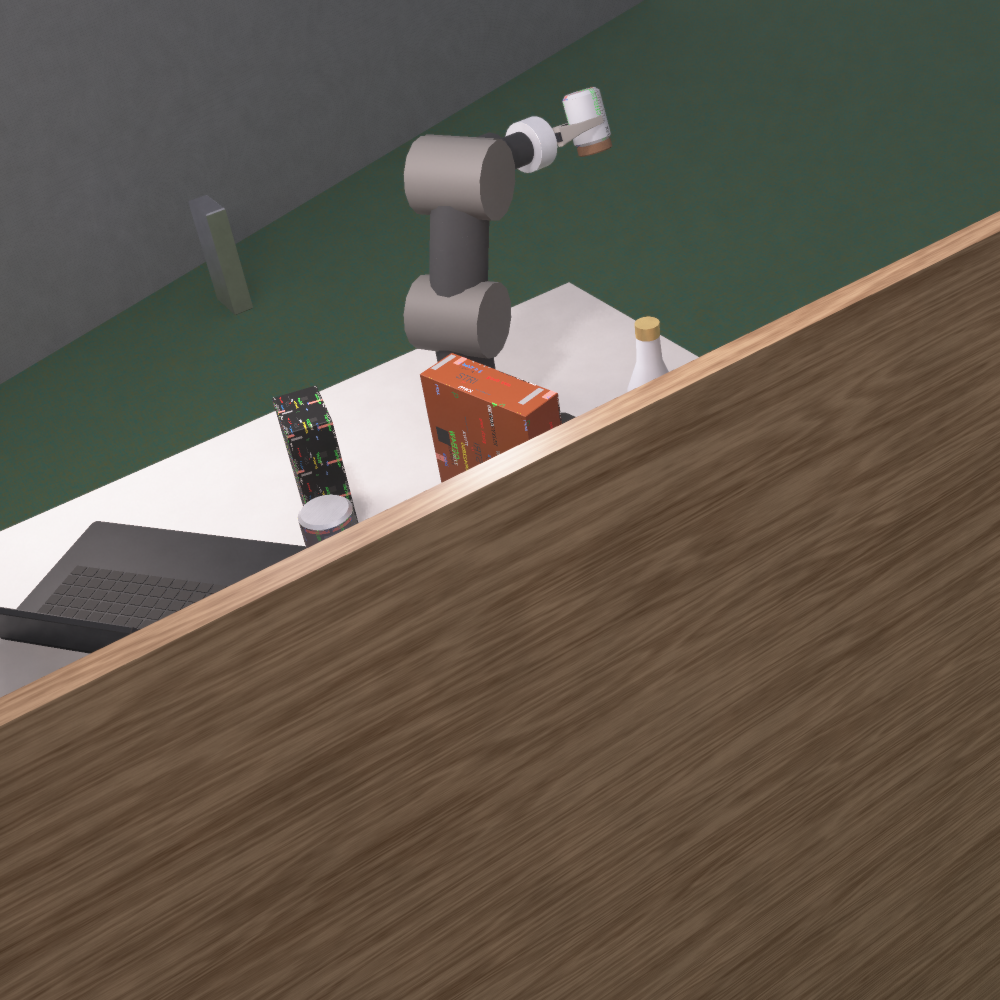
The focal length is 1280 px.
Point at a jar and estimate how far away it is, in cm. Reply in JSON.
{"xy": [585, 111], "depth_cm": 199.7}
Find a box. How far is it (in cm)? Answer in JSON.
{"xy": [312, 445], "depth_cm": 157.4}
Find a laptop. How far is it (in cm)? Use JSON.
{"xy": [130, 583], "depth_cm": 162.5}
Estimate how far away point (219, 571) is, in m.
1.620
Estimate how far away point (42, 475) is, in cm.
352.3
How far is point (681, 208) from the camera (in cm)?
431.2
